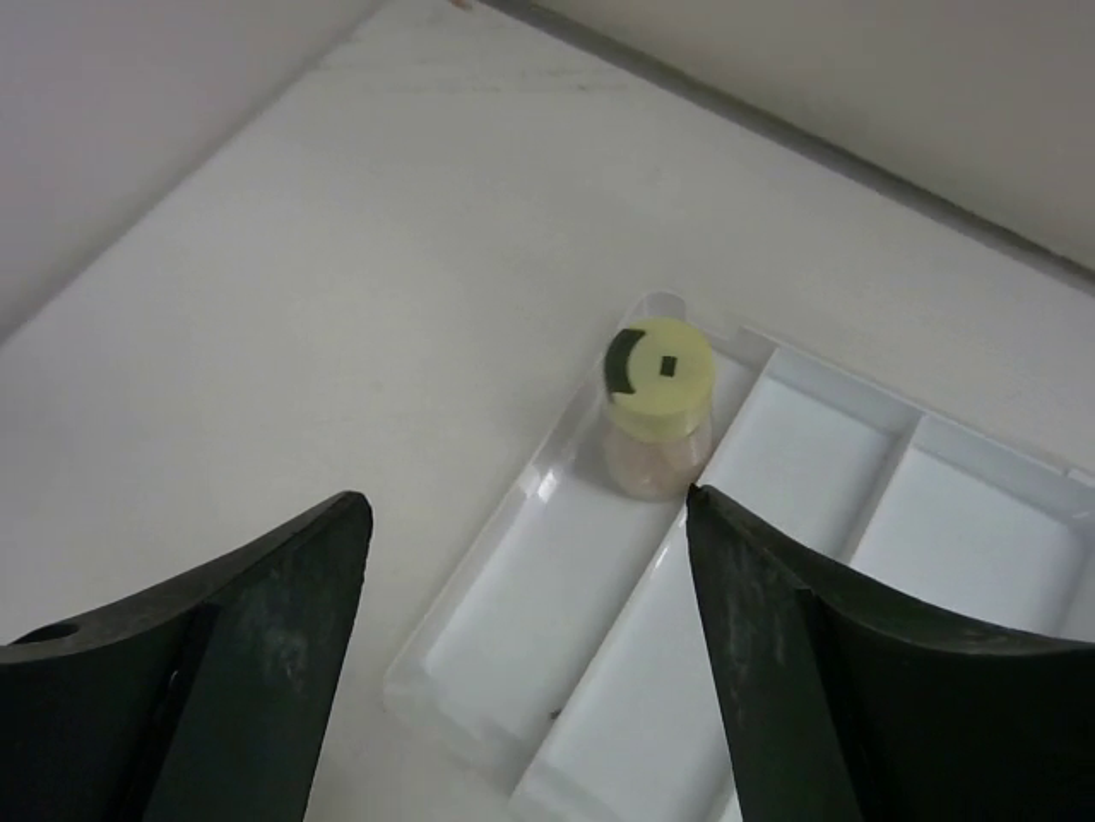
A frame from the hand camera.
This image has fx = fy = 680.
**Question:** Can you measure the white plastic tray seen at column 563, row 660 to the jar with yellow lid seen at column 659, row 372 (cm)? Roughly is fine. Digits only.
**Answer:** 16

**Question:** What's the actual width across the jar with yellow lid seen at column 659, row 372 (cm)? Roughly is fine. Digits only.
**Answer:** 4

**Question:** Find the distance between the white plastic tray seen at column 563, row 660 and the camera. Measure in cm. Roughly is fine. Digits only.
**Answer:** 34

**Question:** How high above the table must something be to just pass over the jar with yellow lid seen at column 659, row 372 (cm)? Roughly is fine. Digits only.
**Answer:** 11

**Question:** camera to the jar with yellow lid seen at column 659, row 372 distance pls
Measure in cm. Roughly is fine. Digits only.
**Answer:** 28

